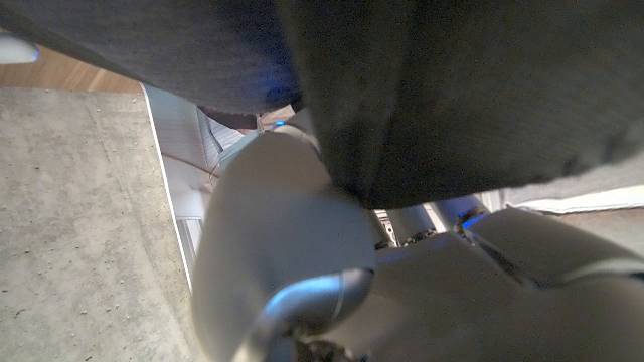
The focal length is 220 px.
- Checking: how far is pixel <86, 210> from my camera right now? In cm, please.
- 54.7 cm
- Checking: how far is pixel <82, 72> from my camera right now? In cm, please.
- 49.8 cm
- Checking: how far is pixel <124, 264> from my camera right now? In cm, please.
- 59.0 cm
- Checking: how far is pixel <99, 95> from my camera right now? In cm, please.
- 59.7 cm
